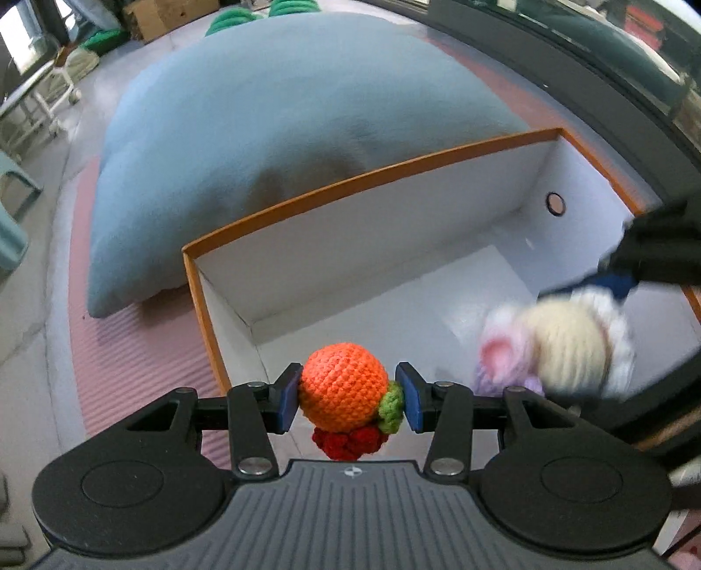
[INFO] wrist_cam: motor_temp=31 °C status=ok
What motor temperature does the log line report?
31 °C
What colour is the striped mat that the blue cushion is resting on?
Pink
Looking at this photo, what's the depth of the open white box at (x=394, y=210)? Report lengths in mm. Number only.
192
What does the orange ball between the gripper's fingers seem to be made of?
Crocheted yarn
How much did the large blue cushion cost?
Can't tell from the photo
